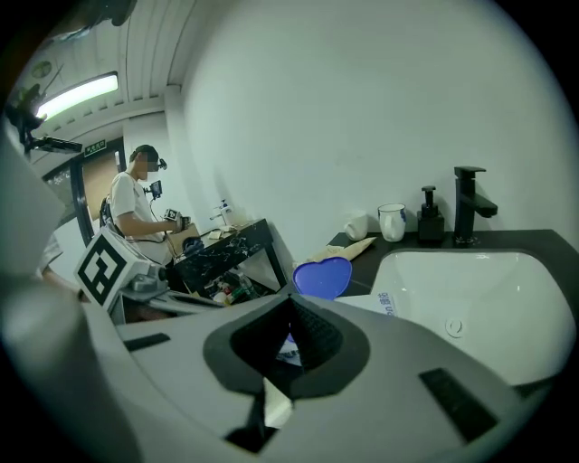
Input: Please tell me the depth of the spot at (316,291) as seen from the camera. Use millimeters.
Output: The spot at (316,291) sits about 221 mm away.
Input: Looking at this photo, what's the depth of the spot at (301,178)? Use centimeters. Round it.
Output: About 51 cm.
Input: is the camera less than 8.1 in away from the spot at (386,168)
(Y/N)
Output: N
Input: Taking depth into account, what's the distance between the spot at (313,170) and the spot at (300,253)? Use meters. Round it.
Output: I get 0.41 m.
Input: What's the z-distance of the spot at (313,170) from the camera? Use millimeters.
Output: Its depth is about 471 mm.
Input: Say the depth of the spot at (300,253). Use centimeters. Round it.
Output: About 69 cm.
